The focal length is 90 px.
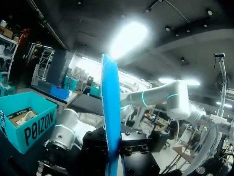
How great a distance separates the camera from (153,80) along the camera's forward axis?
5.15 metres

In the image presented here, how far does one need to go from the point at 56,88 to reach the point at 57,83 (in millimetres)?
354

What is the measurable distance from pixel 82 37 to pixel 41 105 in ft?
12.50

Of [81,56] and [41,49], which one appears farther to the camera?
[81,56]

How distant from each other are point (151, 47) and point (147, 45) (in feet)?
0.57

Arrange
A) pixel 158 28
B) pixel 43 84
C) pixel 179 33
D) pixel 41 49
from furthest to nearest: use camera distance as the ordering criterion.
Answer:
pixel 41 49 → pixel 158 28 → pixel 179 33 → pixel 43 84

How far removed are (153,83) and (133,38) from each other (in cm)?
350.7

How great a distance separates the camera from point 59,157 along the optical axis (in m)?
0.18

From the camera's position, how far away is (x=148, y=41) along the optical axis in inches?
101.11

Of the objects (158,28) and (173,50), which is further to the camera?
(173,50)

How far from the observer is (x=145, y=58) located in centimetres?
366.8

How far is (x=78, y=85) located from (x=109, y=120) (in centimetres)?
466.2

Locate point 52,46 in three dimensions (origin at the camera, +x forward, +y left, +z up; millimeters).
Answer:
(3363, 3361, 2226)

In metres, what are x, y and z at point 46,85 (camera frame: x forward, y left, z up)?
(1.192, 1.218, 0.061)

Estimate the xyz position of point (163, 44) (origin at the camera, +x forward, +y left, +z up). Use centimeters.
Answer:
(216.3, -140.7, 129.1)

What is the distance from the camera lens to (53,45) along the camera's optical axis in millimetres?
3437

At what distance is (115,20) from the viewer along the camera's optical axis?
208.7 cm

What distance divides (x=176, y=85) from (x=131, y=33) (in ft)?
7.53

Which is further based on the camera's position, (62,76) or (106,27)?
(106,27)

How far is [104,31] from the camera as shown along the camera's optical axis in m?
2.71

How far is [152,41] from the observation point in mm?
2486

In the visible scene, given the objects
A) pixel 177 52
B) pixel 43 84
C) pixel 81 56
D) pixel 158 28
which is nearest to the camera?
pixel 43 84

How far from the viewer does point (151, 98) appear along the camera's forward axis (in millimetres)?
493
